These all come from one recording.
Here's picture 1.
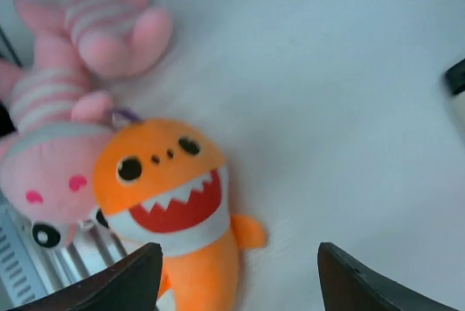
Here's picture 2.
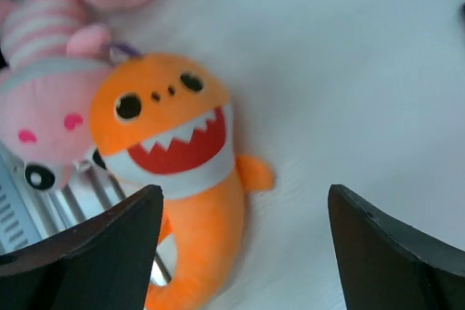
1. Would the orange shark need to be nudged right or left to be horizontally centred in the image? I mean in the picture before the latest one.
right
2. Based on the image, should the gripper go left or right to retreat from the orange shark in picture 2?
right
